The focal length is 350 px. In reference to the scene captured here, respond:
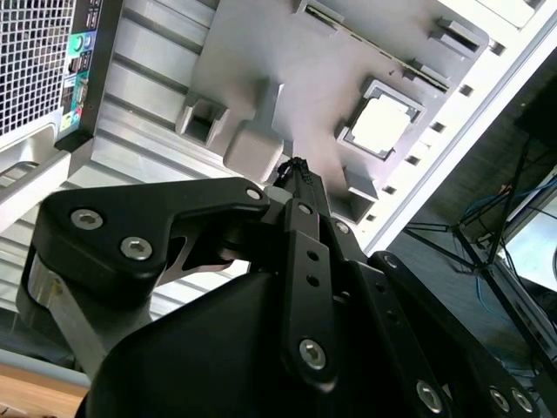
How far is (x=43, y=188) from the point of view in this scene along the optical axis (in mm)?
280

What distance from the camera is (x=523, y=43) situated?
29.5cm

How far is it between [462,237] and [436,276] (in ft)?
1.352

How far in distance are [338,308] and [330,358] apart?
2.7 cm

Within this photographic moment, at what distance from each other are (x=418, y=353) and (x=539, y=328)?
1282 mm

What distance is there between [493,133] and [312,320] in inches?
53.79

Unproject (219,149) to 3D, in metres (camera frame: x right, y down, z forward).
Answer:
(-0.059, -0.058, 0.351)

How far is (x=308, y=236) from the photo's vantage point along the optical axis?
0.105 metres

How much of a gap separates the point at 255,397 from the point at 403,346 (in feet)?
0.120

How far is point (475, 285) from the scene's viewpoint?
1554 mm

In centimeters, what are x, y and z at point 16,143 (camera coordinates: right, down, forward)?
(-18.7, -4.5, 24.4)

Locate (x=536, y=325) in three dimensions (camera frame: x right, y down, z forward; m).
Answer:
(0.800, 0.367, 1.052)

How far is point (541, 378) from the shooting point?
172.7 centimetres

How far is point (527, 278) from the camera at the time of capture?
1.355 metres

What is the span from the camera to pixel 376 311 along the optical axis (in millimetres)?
85

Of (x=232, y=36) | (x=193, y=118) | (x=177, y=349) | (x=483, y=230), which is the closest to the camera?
(x=177, y=349)

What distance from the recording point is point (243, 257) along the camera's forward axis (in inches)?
4.54

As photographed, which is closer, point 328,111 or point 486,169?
point 328,111

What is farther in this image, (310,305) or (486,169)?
(486,169)

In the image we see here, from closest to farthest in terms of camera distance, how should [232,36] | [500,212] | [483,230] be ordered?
[232,36], [500,212], [483,230]

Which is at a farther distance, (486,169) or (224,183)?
(486,169)

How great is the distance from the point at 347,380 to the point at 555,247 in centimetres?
157.7

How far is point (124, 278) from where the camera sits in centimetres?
6.9
